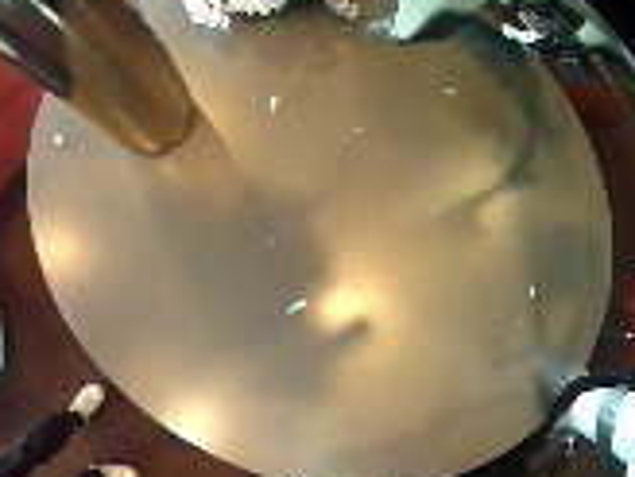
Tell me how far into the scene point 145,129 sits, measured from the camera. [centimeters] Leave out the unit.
26.4
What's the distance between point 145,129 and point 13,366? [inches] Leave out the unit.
63.8
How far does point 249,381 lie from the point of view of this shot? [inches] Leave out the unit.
11.0
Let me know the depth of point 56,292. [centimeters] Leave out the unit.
26.6
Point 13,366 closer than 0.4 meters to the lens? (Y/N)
N.
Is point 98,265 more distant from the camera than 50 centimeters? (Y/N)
N.
